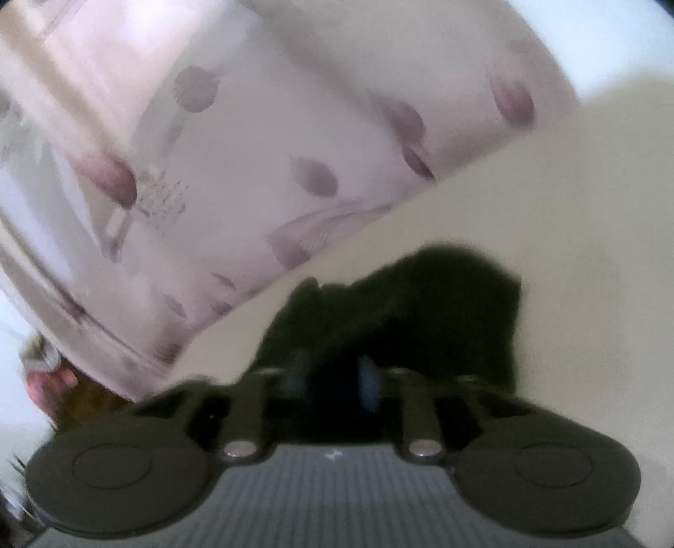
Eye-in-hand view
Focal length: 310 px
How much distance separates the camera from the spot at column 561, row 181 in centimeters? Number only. 22.1
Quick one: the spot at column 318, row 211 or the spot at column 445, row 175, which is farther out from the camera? spot at column 318, row 211
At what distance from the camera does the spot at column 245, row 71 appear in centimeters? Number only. 34.9
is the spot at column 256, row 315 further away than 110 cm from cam no
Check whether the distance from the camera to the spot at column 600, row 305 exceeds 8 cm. yes
